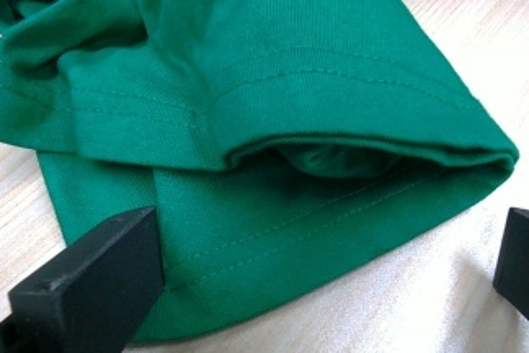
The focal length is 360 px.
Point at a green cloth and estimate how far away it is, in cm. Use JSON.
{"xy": [278, 118], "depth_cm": 7.4}
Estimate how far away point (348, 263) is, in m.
0.097
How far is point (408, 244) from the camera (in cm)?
10.3
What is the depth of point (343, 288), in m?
0.097
